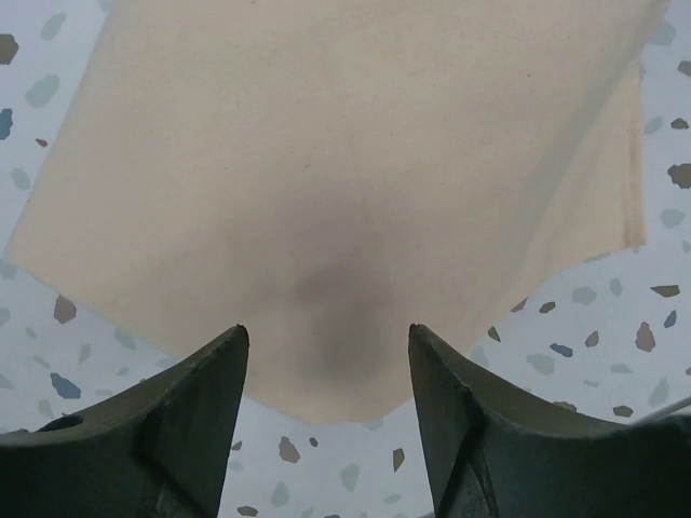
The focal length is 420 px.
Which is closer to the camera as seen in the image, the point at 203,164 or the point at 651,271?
the point at 203,164

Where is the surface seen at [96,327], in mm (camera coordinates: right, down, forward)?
(-152, 39, 248)

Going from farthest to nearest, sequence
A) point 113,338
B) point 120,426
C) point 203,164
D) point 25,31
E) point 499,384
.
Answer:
point 113,338 > point 25,31 > point 203,164 > point 499,384 > point 120,426

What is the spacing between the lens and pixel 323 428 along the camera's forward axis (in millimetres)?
270

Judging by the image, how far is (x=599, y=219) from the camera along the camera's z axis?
0.799 ft

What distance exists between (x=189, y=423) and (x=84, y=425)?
0.025m

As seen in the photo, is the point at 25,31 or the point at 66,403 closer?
the point at 25,31

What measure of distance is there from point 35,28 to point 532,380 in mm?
340

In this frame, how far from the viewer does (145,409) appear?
7.9cm

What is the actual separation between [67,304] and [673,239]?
360mm

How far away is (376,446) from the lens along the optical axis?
274mm

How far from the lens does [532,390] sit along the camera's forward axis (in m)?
0.268

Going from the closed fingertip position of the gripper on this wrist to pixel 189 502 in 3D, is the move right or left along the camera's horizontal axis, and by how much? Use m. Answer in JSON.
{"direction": "left", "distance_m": 0.028}

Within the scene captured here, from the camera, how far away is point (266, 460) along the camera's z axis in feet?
0.897

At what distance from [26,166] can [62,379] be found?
12.7cm

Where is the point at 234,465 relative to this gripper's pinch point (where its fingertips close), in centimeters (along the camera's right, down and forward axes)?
(-6.9, 10.9, 12.5)

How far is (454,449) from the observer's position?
92 mm

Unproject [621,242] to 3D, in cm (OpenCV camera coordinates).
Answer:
(16.0, -1.2, 24.7)

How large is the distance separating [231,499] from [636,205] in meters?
0.314

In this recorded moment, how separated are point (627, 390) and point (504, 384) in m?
0.236

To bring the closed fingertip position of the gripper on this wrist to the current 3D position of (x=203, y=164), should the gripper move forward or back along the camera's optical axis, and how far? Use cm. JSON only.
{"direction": "forward", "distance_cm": 4.1}

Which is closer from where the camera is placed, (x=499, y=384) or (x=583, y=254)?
(x=499, y=384)

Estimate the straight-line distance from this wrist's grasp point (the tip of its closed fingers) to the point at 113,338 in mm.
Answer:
170

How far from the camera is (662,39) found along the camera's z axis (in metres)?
0.222

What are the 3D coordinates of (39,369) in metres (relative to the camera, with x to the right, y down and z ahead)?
(-0.190, 0.065, 0.253)

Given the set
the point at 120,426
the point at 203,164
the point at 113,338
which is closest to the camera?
the point at 120,426

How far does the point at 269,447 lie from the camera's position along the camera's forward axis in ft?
0.890
